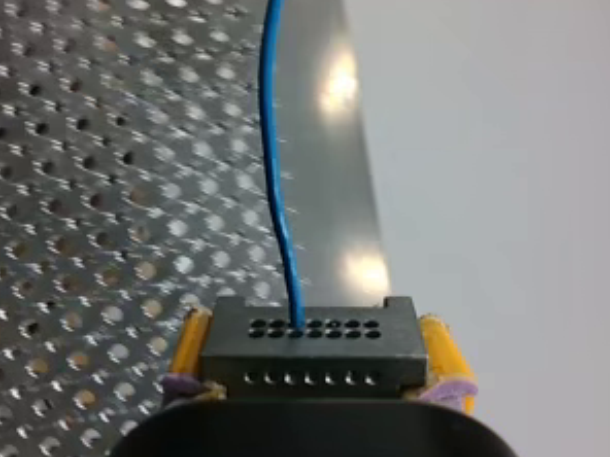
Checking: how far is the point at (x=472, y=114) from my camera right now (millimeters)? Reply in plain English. The point at (x=472, y=114) appears at a camera distance of 367 mm.
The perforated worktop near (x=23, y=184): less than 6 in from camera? no
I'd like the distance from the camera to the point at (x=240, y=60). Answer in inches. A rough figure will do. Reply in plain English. The point at (x=240, y=60) appears at a camera distance of 13 in.
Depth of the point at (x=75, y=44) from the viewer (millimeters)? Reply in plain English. The camera sees the point at (x=75, y=44) at a depth of 324 mm.
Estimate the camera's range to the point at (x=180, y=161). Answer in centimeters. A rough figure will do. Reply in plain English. The point at (x=180, y=161) sits 33 cm from the camera.
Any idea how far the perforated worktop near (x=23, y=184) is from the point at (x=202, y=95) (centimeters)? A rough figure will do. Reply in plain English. The segment joining the perforated worktop near (x=23, y=184) and the point at (x=202, y=95) has a length of 10 cm.
